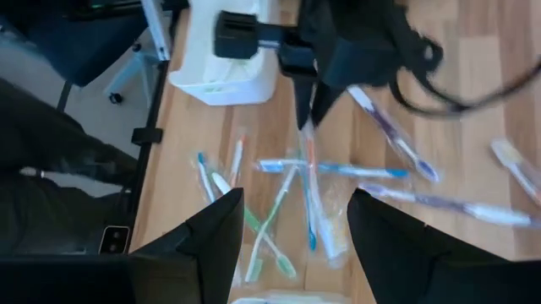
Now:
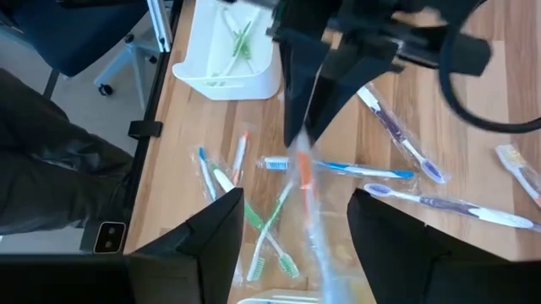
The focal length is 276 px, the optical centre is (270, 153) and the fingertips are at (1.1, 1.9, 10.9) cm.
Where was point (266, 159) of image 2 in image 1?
[262, 162]
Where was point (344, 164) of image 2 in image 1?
[339, 164]
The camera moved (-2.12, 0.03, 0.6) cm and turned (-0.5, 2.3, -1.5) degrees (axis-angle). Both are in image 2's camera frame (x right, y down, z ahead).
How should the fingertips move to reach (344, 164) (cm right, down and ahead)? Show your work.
In image 1: (339, 164)
Lens distortion: small
Corrected for the turn = (339, 164) rotated by (0.5, -2.3, 1.5) degrees = (327, 163)
Parallax in x = 327 - 344 = -17 px
Pixels from centre = 327 - 270 = 57 px
Depth = (focal length × move right - pixels from centre × move ahead) / parallax = (276 × (-2.12) - 57 × 0.6) / (-17) = (-585.12 - 34.2) / (-17) = -619.32 / (-17) = 36.4 cm
Right of the camera = (x - centre x) × depth / focal length = (344 - 270) × 36.4 / 276 = 9.8 cm
Down from the camera = (y - centre y) × depth / focal length = (164 - 153) × 36.4 / 276 = 1.5 cm
Offset = (right, down, depth) - fingertips = (9.8, 1.5, 36.4) - (1.1, 1.9, 10.9) = (8.7, -0.4, 25.5) cm
If I closed now, would that point be between the fingertips? no
